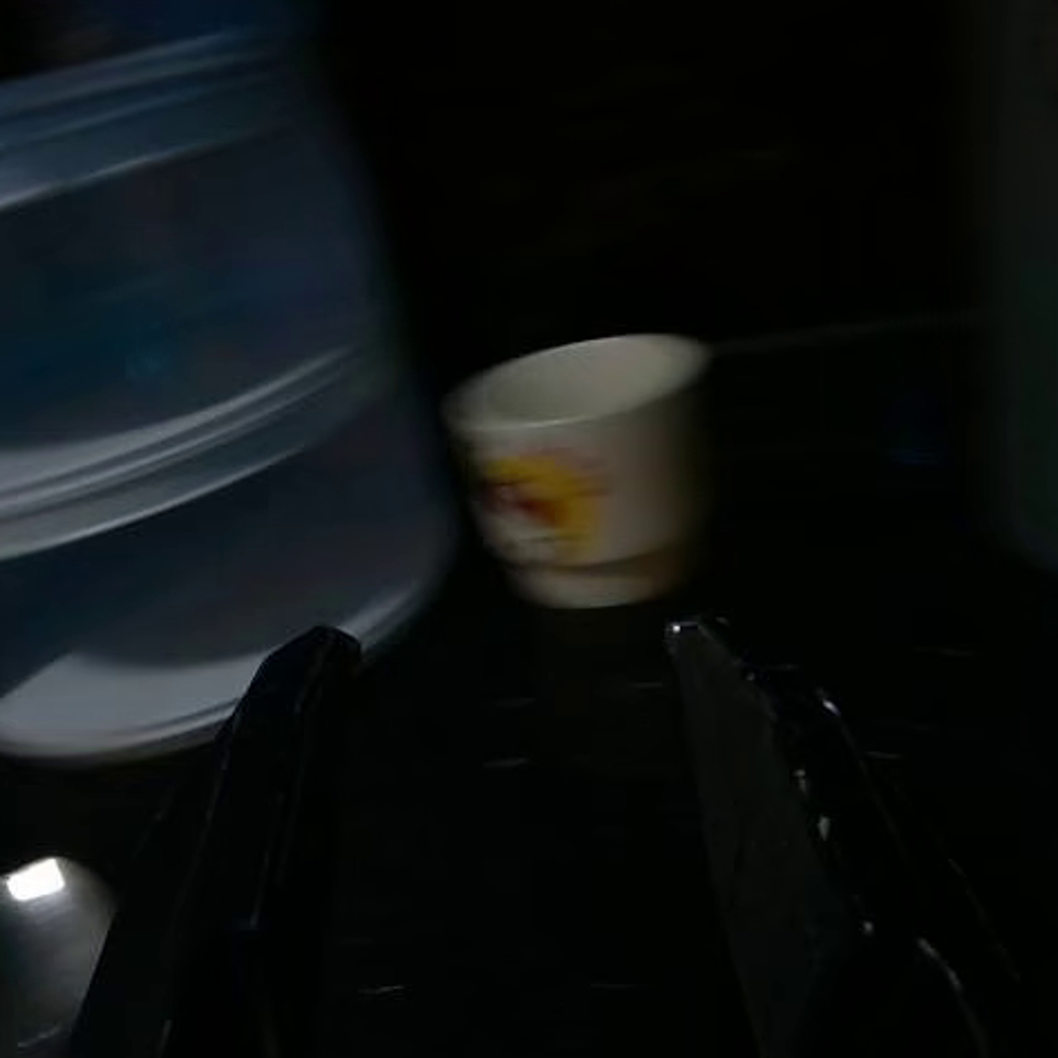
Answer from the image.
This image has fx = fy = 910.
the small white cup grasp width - 9.0 cm
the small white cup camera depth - 33.4 cm
